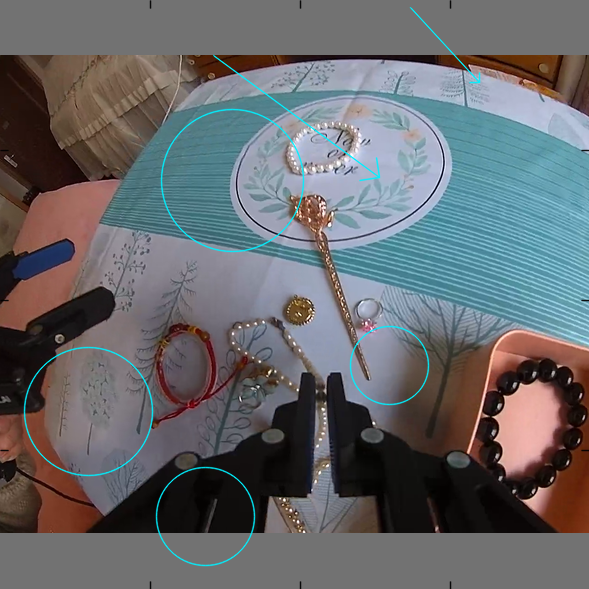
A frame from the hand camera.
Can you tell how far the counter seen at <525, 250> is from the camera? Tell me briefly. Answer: Depth: 15.0 cm.
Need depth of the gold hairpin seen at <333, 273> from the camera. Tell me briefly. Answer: Around 18.5 cm.
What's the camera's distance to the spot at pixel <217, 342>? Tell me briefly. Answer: 20.1 cm, roughly.
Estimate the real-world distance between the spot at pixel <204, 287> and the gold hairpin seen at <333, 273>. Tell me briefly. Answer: Approximately 10.7 cm.
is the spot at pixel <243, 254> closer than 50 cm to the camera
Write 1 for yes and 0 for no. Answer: 1
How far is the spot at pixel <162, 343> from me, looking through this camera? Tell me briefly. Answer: 20.9 cm, roughly.
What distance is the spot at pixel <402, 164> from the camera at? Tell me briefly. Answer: Estimated at 20.4 cm.
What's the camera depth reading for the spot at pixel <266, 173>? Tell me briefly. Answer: 24.5 cm or so.
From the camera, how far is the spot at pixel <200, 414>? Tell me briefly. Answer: About 18.8 cm from the camera.
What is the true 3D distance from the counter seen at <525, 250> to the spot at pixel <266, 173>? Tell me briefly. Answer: approx 22.9 cm
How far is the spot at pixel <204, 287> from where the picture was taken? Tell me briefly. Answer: Depth: 22.2 cm.
